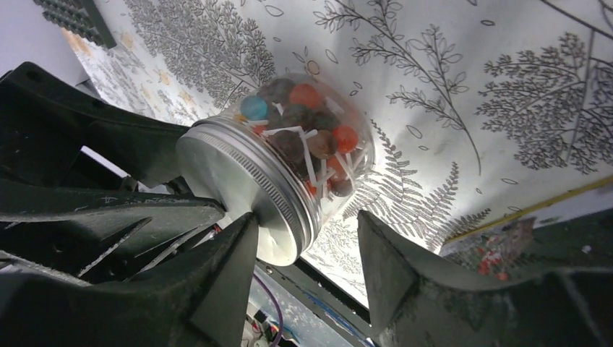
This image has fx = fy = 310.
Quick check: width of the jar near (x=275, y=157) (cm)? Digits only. 7.4
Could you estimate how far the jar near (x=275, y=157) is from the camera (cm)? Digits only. 12.9
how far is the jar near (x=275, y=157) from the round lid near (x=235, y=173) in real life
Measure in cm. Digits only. 1.9
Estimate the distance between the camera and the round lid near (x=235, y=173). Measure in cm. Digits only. 13.2
